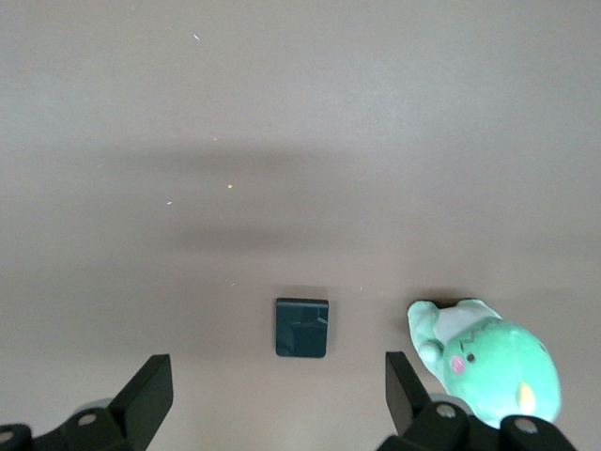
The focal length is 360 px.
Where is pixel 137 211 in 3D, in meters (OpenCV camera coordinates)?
(-0.217, -0.020, 0.475)

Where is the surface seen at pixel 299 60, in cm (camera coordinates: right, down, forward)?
(-0.4, -19.4, 42.1)

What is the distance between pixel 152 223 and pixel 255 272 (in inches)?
5.95

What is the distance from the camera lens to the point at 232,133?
0.445 metres

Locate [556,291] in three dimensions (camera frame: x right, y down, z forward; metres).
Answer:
(0.341, 0.087, 0.484)

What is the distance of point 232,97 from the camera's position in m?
0.434

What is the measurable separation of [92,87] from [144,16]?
106mm

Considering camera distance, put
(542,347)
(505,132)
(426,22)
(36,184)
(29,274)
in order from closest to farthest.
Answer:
(542,347), (426,22), (505,132), (36,184), (29,274)

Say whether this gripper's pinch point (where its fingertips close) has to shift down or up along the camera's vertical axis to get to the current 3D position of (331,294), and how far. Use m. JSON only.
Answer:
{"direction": "down", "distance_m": 0.032}

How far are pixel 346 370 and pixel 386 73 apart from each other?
0.403 meters

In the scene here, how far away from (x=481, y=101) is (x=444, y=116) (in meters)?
0.045

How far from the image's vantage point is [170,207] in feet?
1.547

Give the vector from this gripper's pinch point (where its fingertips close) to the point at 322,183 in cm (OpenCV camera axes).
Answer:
(3.6, -11.4, 29.4)

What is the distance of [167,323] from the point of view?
0.516m

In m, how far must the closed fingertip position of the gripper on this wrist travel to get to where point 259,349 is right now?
0.381

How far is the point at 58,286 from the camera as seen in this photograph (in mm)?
506

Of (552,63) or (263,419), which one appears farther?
(263,419)

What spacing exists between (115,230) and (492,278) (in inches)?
19.94

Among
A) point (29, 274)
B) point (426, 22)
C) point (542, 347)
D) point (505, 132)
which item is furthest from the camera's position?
point (29, 274)

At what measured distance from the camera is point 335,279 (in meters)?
0.491

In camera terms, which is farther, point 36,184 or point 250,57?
point 36,184

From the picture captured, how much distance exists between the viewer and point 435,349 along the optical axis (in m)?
0.411

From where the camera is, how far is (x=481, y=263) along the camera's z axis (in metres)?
0.477

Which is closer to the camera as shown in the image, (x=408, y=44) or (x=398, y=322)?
(x=408, y=44)

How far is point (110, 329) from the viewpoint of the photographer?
1.709 feet

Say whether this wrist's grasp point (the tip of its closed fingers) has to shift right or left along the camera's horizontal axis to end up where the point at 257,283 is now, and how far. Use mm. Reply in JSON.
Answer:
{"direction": "left", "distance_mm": 50}

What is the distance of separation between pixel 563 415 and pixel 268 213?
0.527 metres
